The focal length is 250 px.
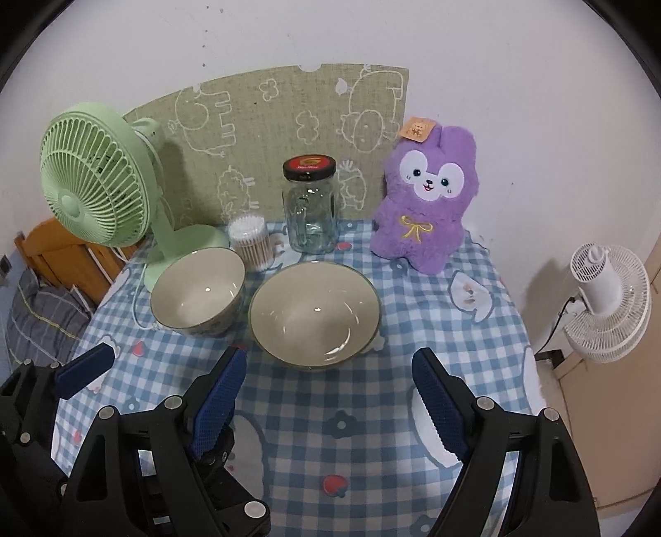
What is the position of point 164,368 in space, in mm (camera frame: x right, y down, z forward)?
(-211, 108, 264)

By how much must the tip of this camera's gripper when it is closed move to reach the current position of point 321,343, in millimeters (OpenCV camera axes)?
(-9, 27, 136)

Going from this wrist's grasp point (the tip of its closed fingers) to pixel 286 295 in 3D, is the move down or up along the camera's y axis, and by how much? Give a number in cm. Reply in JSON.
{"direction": "up", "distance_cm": 2.3}

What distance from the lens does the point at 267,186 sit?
1.353 feet

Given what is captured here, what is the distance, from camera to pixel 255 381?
0.844 feet

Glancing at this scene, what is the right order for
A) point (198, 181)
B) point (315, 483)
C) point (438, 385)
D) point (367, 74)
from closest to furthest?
point (438, 385) < point (315, 483) < point (367, 74) < point (198, 181)

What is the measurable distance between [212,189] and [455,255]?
44.9 centimetres

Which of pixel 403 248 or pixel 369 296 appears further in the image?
pixel 403 248

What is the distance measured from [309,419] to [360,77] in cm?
43.9

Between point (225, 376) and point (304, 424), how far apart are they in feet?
0.566

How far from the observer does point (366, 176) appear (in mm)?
394

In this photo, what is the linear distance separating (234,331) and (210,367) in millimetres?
56

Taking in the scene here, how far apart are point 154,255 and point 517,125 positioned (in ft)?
2.247

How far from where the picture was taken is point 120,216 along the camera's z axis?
208 millimetres

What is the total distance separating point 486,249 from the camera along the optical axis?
1.320ft

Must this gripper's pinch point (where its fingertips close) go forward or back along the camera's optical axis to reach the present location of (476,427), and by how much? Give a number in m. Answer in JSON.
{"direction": "back", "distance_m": 0.068}

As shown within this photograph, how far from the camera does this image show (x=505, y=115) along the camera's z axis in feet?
0.897

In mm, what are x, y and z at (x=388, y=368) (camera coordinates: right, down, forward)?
(66, 93, 266)

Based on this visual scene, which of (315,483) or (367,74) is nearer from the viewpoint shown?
(315,483)

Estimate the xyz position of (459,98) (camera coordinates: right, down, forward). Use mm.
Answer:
(200, -284, 273)

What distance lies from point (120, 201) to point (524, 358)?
51.9cm

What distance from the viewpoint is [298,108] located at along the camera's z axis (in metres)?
0.314

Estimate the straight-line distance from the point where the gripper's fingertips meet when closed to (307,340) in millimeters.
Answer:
143

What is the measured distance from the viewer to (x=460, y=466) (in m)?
0.180

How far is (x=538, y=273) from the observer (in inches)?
20.17

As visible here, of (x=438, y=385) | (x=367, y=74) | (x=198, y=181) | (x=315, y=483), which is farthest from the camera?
(x=198, y=181)
